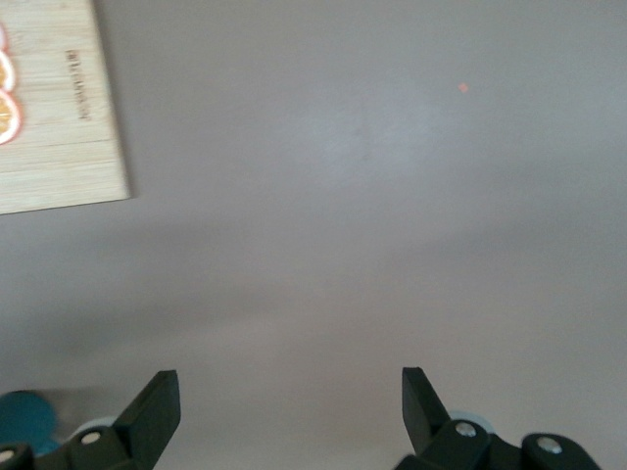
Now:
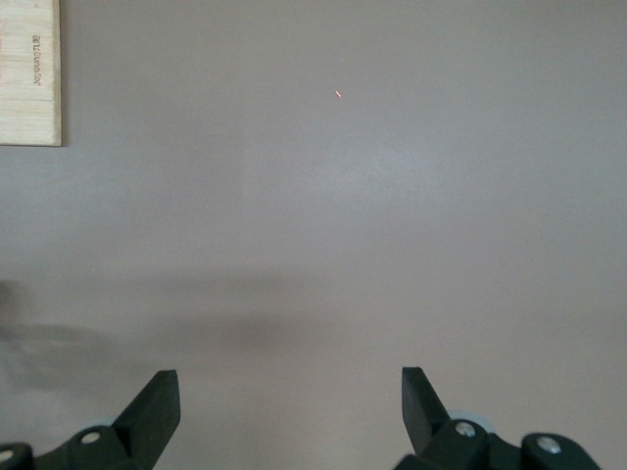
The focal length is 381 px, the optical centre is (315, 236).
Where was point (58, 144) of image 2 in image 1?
[127, 196]
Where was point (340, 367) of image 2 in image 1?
[492, 385]
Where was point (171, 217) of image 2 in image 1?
[291, 263]
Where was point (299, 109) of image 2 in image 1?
[425, 108]
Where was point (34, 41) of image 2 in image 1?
[70, 59]
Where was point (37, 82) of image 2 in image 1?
[86, 117]
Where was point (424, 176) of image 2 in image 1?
[560, 168]
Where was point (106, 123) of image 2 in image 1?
[187, 159]
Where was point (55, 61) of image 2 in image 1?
[104, 83]
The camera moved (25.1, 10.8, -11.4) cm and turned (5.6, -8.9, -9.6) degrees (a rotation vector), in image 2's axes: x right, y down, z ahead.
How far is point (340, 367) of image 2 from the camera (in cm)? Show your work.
Match in image 1: (492, 385)
Lens distortion: small
With the camera's turn undone = (492, 385) rotated by (-5.6, 8.9, 9.6) degrees = (546, 483)
Shift in x = 546 - 340 = 206 px
Pixels from centre = 546 - 315 = 231 px
Depth = (focal length × move right - pixels from centre × move ahead) / shift = (381 × 25.1 - 231 × (-11.4)) / 206 = (9563.1 - (-2633.4)) / 206 = 12196.5 / 206 = 59.2 cm
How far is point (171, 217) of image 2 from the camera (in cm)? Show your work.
Match in image 1: (291, 263)
Lens distortion: small
With the camera's turn undone = (291, 263) rotated by (-5.6, 8.9, 9.6) degrees = (343, 301)
Shift in x = 343 - 171 = 172 px
Pixels from centre = 343 - 315 = 28 px
Depth = (focal length × move right - pixels from centre × move ahead) / shift = (381 × 25.1 - 28 × (-11.4)) / 172 = (9563.1 - (-319.2)) / 172 = 9882.3 / 172 = 57.5 cm
